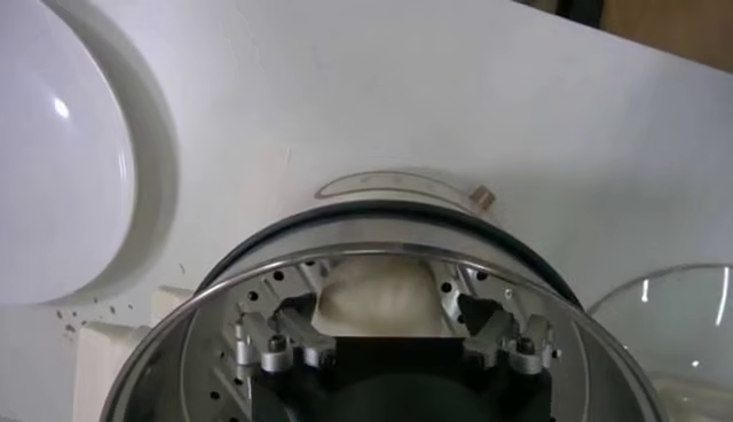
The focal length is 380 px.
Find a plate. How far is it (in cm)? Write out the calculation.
Position in the image: (67, 162)
Endpoints: (68, 26), (68, 294)
Span in pixels = 294 - 26 = 268 px
Physical span ≈ 25.5 cm
Distance = focal length · physical span / span in pixels = 380 · 25.5 / 268 = 36.2 cm
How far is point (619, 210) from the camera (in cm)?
36.8
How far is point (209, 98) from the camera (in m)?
0.344
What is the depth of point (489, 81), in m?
0.338
